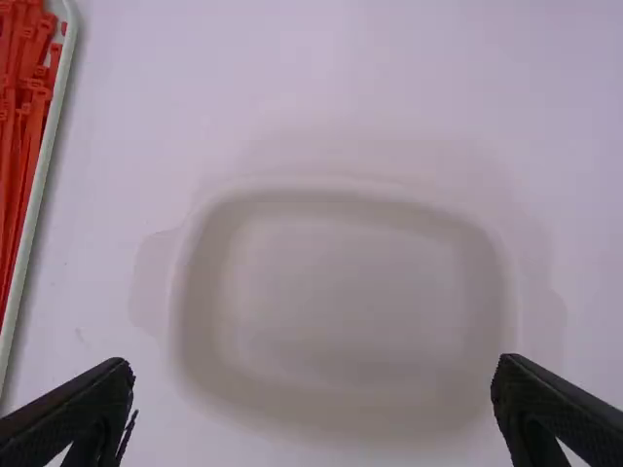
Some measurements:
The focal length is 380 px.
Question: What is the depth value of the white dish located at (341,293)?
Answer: approx. 24.7cm

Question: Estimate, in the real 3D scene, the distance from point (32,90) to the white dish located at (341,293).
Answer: approx. 25.6cm

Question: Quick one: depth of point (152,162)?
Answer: approx. 26.8cm

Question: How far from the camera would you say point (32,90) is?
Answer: approx. 26.5cm

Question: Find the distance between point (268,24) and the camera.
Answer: approx. 27.5cm

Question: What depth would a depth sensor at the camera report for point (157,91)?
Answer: approx. 27.4cm

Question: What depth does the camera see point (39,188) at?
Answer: approx. 26.2cm

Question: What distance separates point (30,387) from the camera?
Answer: approx. 25.5cm

